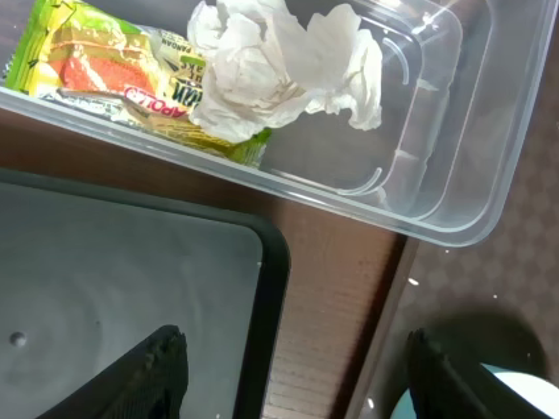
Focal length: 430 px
> From the wrist cam's point of view, where is the tissue at pixel [285, 71] relative to the gripper's aim, horizontally and vertically? Answer in mm. Roughly is fine.
4 mm left, 38 mm up
> How far in front of the end effector tip, along its axis, is the tissue at pixel [285, 71]? Answer in mm. Roughly is fine.
129 mm
